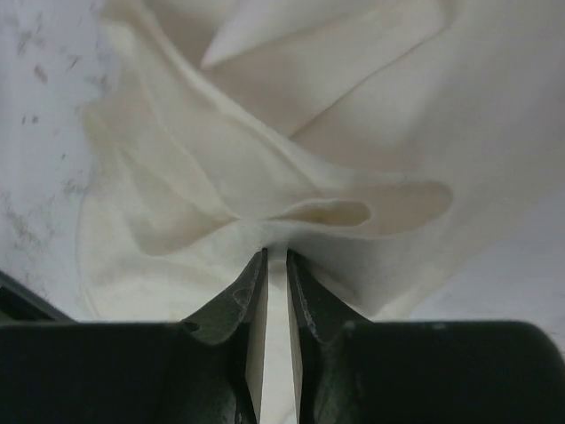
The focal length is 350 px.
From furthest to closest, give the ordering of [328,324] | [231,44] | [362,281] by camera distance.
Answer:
[362,281]
[231,44]
[328,324]

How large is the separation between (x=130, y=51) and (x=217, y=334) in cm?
12.7

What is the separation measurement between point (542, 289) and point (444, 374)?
163 millimetres

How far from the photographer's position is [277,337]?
0.208 metres

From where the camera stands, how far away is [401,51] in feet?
0.403

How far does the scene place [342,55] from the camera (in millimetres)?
127

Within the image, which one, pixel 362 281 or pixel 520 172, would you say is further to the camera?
pixel 362 281

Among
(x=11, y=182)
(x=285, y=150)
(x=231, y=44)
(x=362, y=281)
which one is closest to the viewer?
(x=231, y=44)

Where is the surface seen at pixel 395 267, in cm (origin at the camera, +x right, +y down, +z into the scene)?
(5.3, 2.6, 16.1)

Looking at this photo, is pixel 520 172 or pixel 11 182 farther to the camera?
pixel 11 182

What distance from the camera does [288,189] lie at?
0.501 ft

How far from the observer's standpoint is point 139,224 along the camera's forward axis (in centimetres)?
19.8

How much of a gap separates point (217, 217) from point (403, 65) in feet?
0.341

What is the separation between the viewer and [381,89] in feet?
0.436

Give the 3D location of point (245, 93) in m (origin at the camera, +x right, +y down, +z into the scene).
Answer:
(-0.015, -0.048, 0.140)

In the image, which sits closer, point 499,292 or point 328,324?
point 328,324

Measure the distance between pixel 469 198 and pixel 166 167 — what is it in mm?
139

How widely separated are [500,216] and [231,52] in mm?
129

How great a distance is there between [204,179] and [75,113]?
0.108 meters

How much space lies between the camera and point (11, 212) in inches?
10.96

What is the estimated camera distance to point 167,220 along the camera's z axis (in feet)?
0.606

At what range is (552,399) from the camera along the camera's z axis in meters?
0.030

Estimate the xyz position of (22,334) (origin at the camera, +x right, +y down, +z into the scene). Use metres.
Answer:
(-0.026, 0.012, 0.034)
